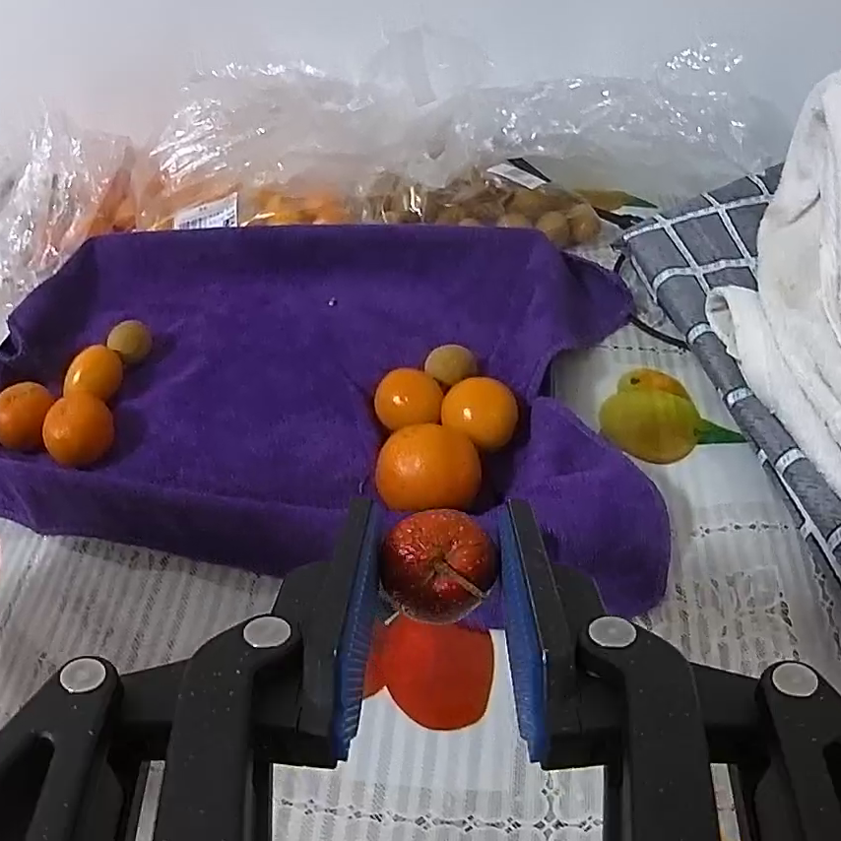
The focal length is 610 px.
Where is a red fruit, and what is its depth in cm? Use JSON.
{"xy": [439, 561], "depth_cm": 11.2}
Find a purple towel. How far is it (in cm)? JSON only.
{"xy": [248, 437], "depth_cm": 28.8}
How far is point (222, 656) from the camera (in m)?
0.070
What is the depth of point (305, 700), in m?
0.067
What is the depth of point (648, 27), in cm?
38.7
